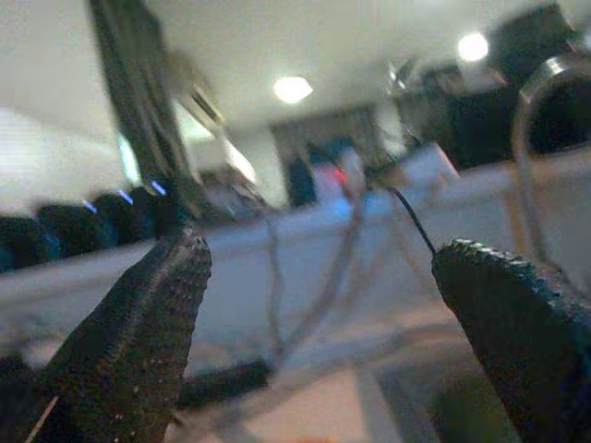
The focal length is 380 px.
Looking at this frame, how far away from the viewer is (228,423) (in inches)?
17.60

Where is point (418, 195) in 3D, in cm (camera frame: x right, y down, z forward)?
(17.1, -3.8, 51.7)

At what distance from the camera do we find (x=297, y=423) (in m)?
0.417

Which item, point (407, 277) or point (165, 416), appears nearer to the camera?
point (165, 416)

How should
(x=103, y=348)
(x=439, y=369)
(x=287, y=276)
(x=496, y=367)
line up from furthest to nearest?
(x=287, y=276), (x=439, y=369), (x=496, y=367), (x=103, y=348)

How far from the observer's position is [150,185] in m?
0.613

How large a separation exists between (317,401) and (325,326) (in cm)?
11.9

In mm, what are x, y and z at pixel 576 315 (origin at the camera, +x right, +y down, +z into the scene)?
(46, 15, 60)

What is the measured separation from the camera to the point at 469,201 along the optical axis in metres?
0.534

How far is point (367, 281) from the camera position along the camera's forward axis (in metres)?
0.543

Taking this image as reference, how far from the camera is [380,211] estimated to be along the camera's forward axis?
53.1cm

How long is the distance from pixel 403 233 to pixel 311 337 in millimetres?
205

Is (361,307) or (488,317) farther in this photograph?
(361,307)

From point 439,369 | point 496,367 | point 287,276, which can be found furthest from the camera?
point 287,276

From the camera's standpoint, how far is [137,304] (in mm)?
66

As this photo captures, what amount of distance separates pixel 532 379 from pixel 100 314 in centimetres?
8.0

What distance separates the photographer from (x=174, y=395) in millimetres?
76

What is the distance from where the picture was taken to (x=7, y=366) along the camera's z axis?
484 millimetres

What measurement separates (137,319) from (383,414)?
404 millimetres

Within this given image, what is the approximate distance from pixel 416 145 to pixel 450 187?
0.261 feet

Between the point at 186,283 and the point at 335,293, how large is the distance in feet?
1.567

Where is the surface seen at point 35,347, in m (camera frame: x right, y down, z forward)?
(-0.359, 0.172, 0.505)

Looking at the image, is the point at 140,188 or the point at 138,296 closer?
the point at 138,296
